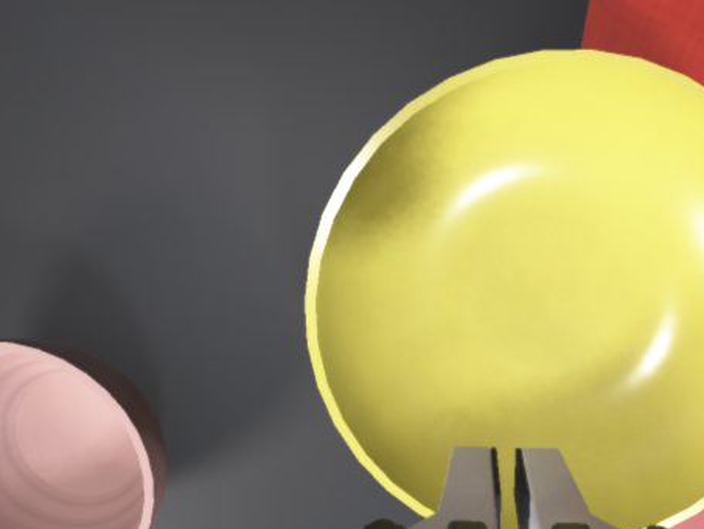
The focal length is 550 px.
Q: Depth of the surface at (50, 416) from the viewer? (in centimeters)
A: Roughly 23.8 centimeters from the viewpoint.
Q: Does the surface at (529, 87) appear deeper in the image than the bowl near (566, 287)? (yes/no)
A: No.
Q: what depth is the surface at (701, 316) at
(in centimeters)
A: Depth: 16.8 centimeters.
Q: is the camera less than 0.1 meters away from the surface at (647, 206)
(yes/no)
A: No.
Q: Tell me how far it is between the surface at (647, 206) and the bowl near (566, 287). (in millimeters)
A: Somewhere around 40 millimeters.
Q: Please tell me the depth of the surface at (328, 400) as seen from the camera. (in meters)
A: 0.170 meters, roughly.
